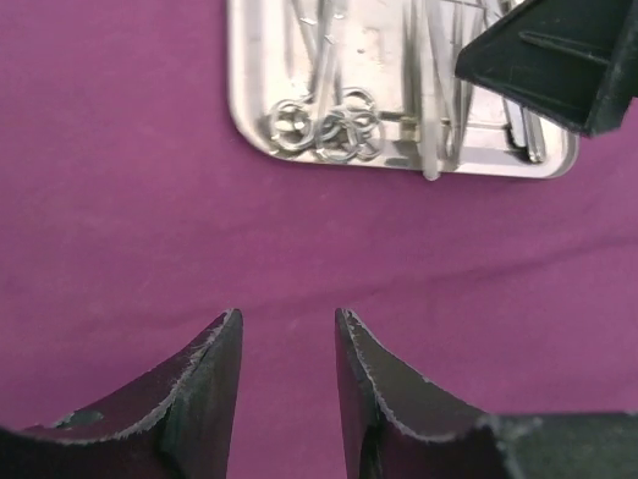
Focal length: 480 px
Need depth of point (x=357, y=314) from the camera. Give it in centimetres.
26.7 centimetres
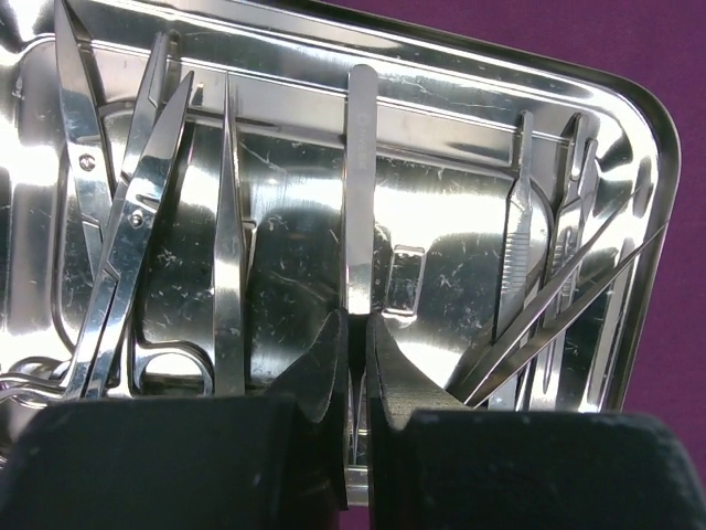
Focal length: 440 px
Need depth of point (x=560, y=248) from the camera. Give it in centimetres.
16.2 centimetres
